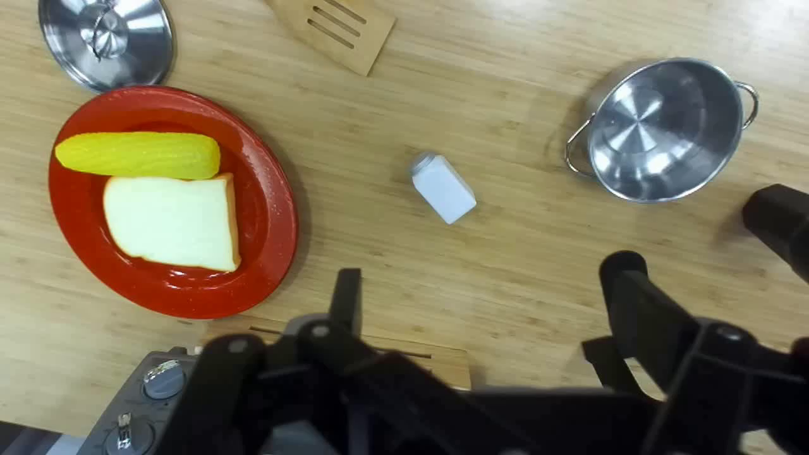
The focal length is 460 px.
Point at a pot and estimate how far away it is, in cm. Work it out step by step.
Position in the image: (667, 129)
Endpoints: (595, 89), (725, 166)
Apparent size = sqrt((725 - 595)^2 + (166 - 89)^2) = 151 px
Real size: about 13.0 cm
Distance from the camera = focal length * real size / apparent size = 460 * 13.0 / 151 = 39.6 cm
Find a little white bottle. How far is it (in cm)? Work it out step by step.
Position in the image: (444, 189)
Endpoints: (418, 158), (464, 214)
Apparent size = sqrt((464 - 418)^2 + (214 - 158)^2) = 72 px
Real size: about 7.1 cm
Distance from the camera = focal length * real size / apparent size = 460 * 7.1 / 72 = 45.4 cm
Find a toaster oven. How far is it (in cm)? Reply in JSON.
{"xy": [136, 405], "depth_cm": 44.8}
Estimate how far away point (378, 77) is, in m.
0.441
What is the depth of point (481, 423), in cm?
7.6
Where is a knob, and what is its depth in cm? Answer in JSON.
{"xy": [164, 381], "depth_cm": 46.8}
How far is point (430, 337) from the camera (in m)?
0.573
